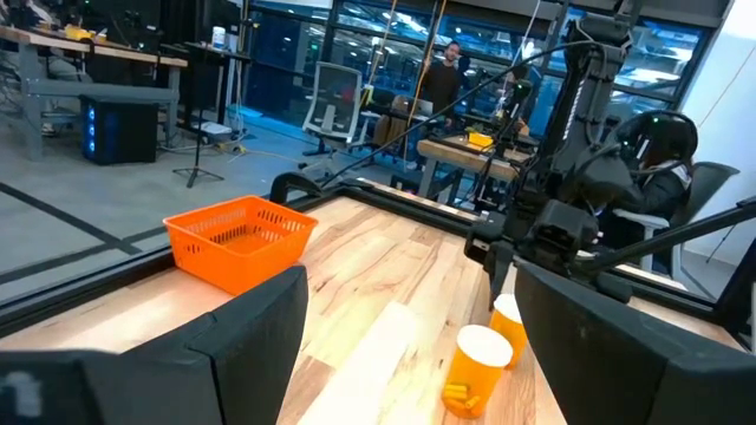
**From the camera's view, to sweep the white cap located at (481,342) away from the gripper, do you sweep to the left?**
No.

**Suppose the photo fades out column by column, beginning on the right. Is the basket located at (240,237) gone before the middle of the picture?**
No.

